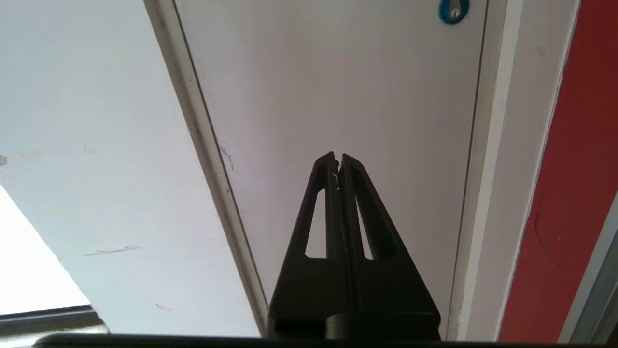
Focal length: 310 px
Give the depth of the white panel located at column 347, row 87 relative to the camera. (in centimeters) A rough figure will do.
~58 cm.
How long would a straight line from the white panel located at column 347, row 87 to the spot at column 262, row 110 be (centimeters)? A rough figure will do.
~17 cm.
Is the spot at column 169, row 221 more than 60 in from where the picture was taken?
No.
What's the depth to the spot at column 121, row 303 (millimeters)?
~818 mm.
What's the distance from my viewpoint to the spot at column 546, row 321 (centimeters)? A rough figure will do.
~66 cm.
